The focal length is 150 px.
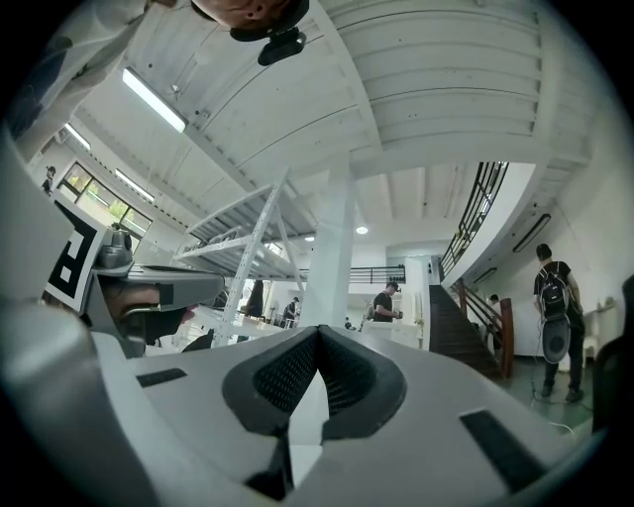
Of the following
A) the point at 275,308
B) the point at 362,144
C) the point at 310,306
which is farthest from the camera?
the point at 275,308

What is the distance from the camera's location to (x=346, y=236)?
3.479ft

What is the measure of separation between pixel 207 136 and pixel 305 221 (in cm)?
184.9

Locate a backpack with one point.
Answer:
(553,296)

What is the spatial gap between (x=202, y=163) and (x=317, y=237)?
7.581 feet

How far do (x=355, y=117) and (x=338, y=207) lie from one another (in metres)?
0.99

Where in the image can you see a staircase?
(457, 337)

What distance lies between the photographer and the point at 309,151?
1.56 metres

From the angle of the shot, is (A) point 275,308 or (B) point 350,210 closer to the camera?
(B) point 350,210

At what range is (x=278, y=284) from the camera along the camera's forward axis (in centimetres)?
631.9

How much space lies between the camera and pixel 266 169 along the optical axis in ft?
6.07

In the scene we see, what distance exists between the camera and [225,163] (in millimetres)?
1675

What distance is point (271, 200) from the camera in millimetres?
750

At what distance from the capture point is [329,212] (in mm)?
1154

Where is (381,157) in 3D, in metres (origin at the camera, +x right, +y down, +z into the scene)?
(0.630, -0.938, 1.284)

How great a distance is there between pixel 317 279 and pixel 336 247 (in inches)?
9.69

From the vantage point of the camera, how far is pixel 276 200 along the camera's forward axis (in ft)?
2.55

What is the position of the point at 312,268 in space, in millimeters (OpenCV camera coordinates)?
(-41, 114, 984)
